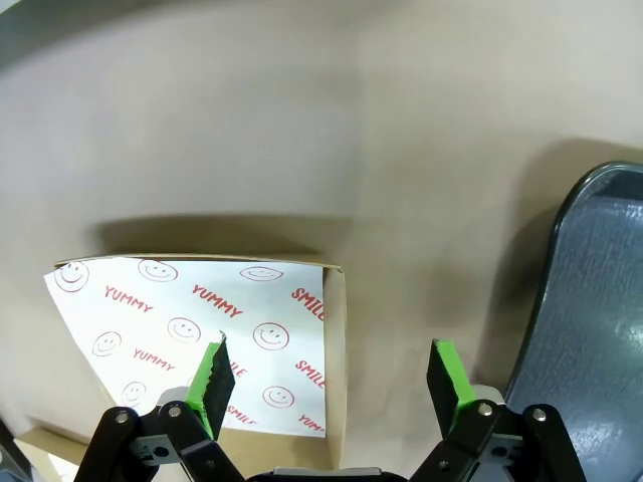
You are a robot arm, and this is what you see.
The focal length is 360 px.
estimated depth of the spot at pixel (370, 307) = 0.158 m.
closer to camera (the spot at pixel (148, 174) vs the spot at pixel (352, 456)) = The spot at pixel (148, 174).
direct distance the white paper liner at (192, 321)–the spot at pixel (148, 174) = 0.073 m.
spatial distance the spot at pixel (370, 307) to the spot at pixel (34, 231) = 0.186 m.
sensor-to-white paper liner at (192, 321) distance = 0.168 m.
viewer distance to the spot at pixel (34, 231) = 0.158 m.
the spot at pixel (221, 347) → the spot at pixel (309, 332) length = 0.049 m.
more distant of the spot at pixel (221, 347) / the spot at pixel (462, 392) = The spot at pixel (221, 347).
